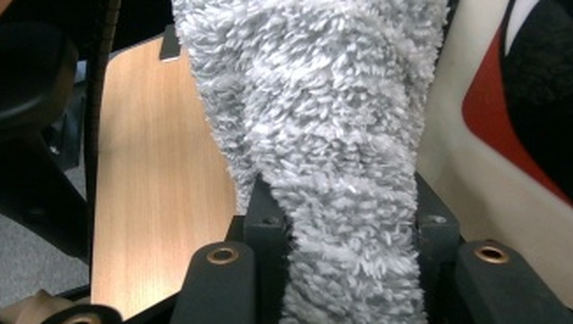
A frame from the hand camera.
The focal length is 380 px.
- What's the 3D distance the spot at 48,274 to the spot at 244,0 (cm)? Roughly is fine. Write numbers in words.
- One hundred twenty-three centimetres
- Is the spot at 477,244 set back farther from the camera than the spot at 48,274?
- No
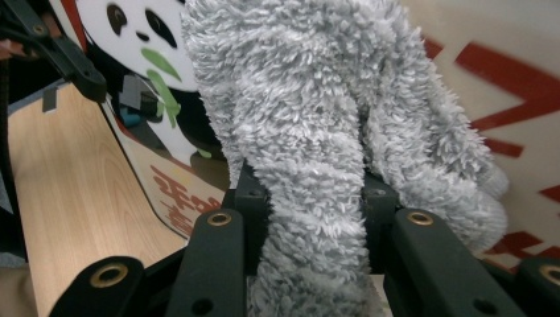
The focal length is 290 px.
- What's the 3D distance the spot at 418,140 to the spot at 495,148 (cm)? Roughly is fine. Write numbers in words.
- Two centimetres
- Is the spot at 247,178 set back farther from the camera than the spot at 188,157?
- No
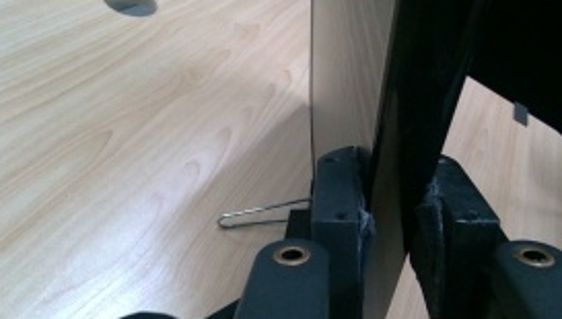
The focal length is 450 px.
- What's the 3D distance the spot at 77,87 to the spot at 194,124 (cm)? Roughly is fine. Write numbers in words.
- Nine centimetres
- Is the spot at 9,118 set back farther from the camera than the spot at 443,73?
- Yes
